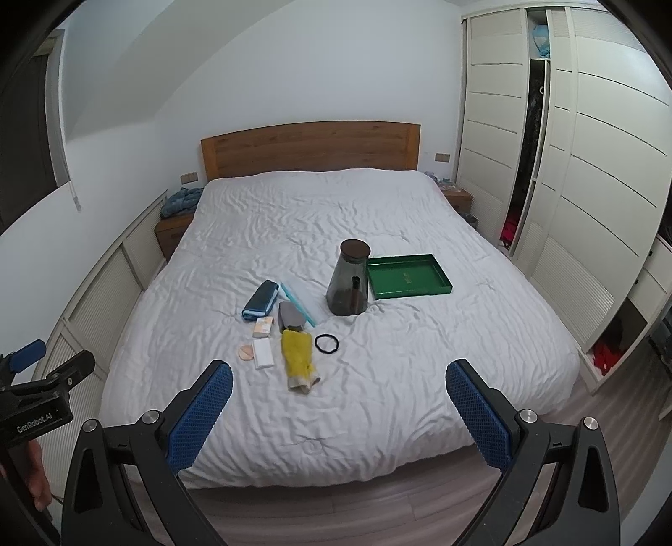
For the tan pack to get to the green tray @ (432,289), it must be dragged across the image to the right.
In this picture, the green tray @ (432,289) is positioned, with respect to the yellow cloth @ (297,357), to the right.
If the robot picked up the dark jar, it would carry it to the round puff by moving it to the left in the frame.
